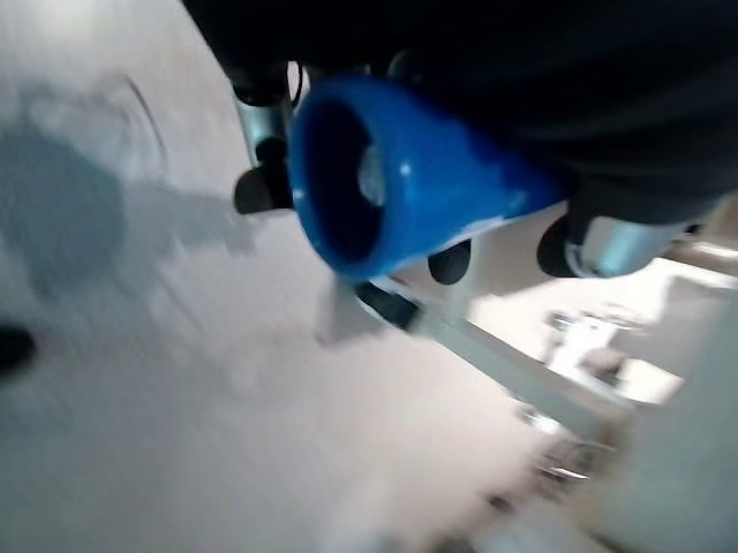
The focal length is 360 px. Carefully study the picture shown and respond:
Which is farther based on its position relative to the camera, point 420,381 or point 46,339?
point 420,381

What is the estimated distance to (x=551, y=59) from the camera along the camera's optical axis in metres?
0.045

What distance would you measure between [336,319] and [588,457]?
0.372 meters

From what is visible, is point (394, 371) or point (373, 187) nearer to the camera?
point (373, 187)

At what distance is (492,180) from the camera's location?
0.061 meters

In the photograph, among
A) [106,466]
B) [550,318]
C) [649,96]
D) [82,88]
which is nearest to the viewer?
[649,96]

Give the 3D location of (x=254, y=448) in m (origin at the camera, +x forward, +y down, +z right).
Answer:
(0.591, 0.248, -0.200)

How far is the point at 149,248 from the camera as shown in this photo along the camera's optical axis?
1.264 feet

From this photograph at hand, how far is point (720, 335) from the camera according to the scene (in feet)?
0.675

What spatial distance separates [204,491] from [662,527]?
0.586 m

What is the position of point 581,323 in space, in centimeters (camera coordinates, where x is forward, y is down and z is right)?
(94.2, 6.9, 52.9)

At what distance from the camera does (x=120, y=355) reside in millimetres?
415

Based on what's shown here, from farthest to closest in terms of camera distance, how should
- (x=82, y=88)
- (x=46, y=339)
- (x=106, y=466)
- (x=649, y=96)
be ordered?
(x=106, y=466), (x=46, y=339), (x=82, y=88), (x=649, y=96)

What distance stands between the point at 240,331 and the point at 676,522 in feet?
1.525

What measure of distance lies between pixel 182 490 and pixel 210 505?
0.225 ft

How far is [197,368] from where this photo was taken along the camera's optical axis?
1.557 ft

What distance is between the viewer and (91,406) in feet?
1.377

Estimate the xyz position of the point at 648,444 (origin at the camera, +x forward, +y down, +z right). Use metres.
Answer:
(0.242, 0.098, 0.180)

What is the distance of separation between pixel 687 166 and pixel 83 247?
447mm

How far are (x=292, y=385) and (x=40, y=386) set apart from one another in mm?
298

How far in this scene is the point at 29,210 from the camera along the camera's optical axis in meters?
0.320

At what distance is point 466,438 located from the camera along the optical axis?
0.980m

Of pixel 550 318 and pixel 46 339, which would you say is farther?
pixel 550 318
